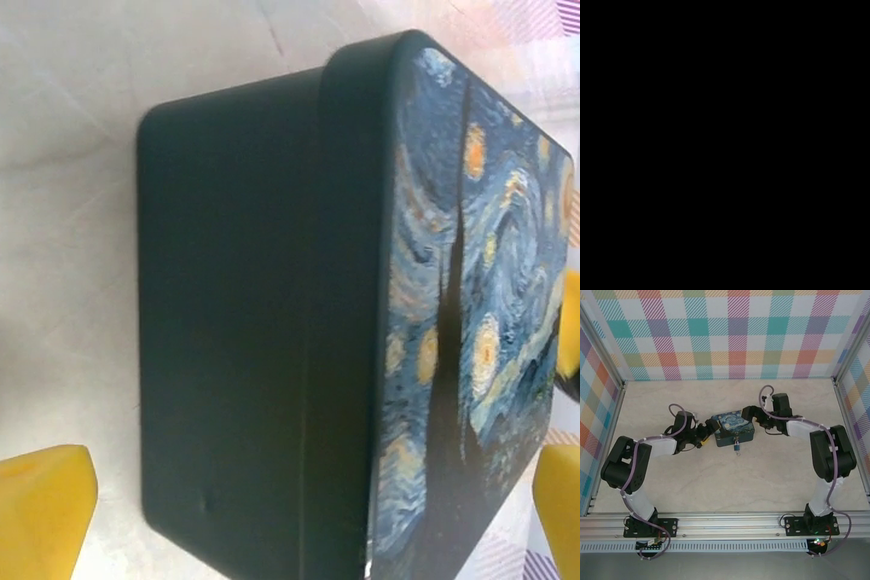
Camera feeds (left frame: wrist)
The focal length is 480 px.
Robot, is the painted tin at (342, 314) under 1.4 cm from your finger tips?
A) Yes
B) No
B) No
